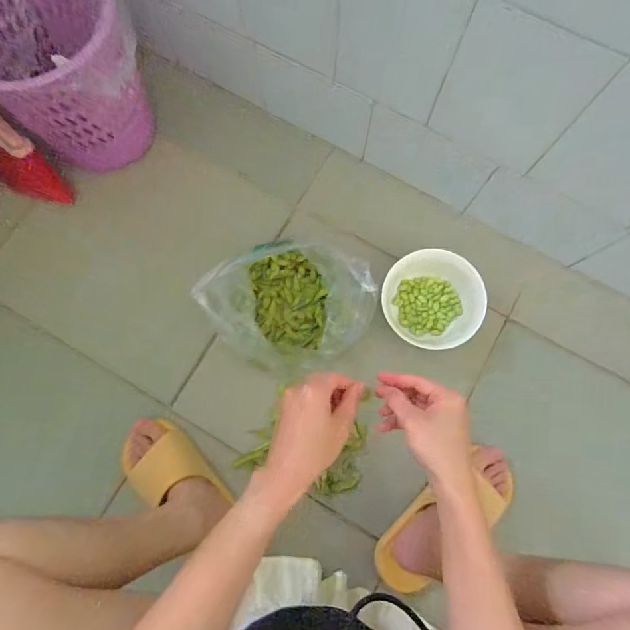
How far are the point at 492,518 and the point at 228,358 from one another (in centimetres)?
44.3

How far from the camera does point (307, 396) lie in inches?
14.52

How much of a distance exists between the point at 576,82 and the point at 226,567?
0.611 meters

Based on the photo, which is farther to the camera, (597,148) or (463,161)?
(463,161)

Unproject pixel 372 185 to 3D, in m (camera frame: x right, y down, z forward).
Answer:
(0.098, -0.221, 0.712)

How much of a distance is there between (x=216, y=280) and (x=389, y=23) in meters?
0.436

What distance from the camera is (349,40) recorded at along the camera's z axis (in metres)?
0.614

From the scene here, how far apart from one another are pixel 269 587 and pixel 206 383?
0.984 ft

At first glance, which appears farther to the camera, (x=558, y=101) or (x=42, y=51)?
(x=42, y=51)

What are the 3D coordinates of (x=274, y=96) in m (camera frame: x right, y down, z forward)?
(-0.067, -0.364, 0.695)

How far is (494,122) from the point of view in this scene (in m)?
0.567

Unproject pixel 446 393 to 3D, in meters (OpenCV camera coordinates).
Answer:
(0.123, 0.074, 0.391)

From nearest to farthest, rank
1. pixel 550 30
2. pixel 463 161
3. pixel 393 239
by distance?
1. pixel 550 30
2. pixel 463 161
3. pixel 393 239

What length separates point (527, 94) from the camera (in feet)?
1.730

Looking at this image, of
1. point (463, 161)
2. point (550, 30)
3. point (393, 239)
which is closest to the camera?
point (550, 30)

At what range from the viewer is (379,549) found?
1.983 feet

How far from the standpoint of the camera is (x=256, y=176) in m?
0.764

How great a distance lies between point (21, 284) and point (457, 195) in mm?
771

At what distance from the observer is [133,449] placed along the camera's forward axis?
62.5 cm

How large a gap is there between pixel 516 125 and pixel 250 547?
1.897 ft

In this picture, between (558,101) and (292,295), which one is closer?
(558,101)

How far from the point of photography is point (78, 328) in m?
0.824

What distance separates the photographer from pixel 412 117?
25.03 inches
